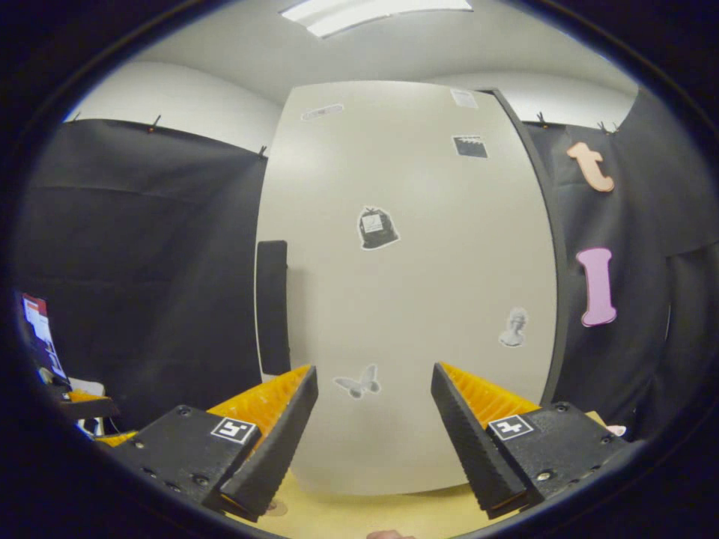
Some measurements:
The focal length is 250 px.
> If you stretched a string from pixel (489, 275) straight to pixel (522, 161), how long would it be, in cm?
roughly 19.5 cm
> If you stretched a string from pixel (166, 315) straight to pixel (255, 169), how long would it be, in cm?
roughly 94.7 cm
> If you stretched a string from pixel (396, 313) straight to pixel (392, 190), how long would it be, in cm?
roughly 18.5 cm
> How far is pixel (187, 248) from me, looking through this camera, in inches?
roughly 37.1 in
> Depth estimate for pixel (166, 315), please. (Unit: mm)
roughly 844 mm
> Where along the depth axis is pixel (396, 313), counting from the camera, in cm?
roughly 28.7 cm
